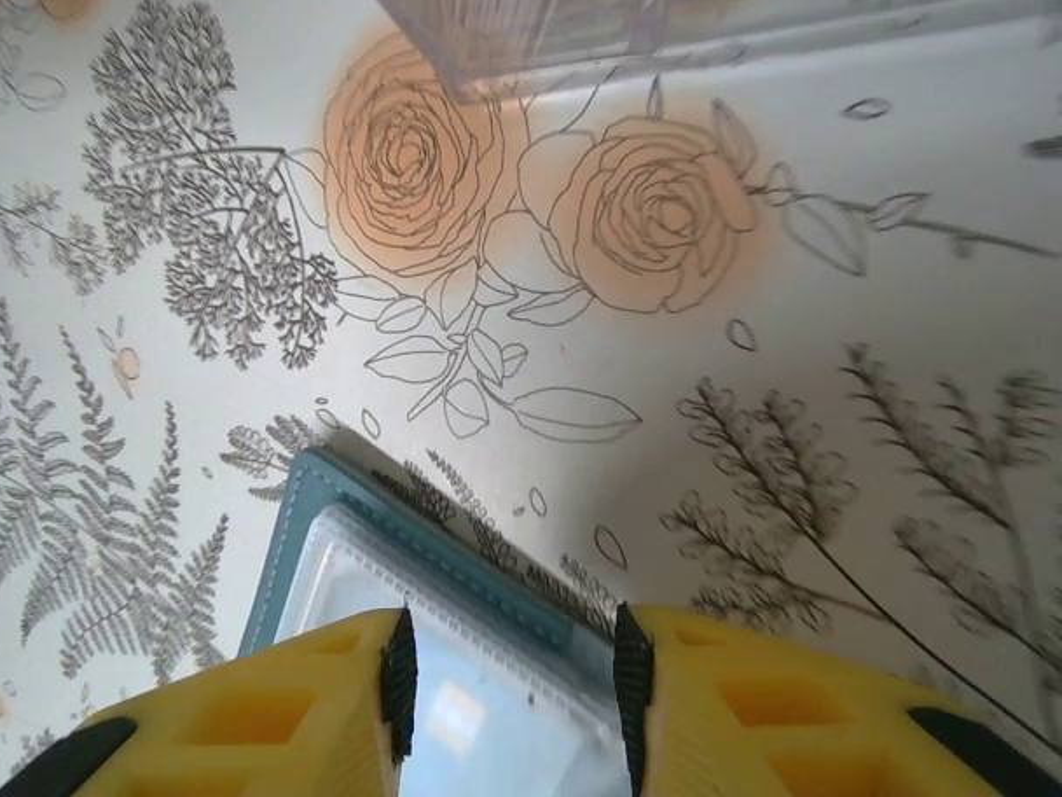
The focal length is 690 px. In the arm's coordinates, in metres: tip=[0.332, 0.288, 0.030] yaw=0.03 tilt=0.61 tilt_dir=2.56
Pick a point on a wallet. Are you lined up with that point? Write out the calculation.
Wallet: at (468, 659)
Going straight down, the gripper lands at: (566, 593)
Gap right in the picture ≈ -0.014 m
Gap up in the picture ≈ -0.012 m
Picture right, in the arm's axes = (cos(yaw), sin(yaw)) = (cos(0.03), sin(0.03)) = (1.000, 0.030)
Picture up, in the arm's axes = (-sin(yaw), cos(yaw)) = (-0.030, 1.000)
Move = gap right * picture right + gap up * picture up = -0.014 * (1.000, 0.030) + (-0.012) * (-0.030, 1.000) = (-0.014, -0.012) m
New position = tip + move = (0.332, 0.288) + (-0.014, -0.012) = (0.318, 0.276) m
Distance to move = sqrt((-0.014)^2 + (-0.012)^2) = 0.018 m
Lined up (within 0.02 m)? 0.018 < 0.02, so yes
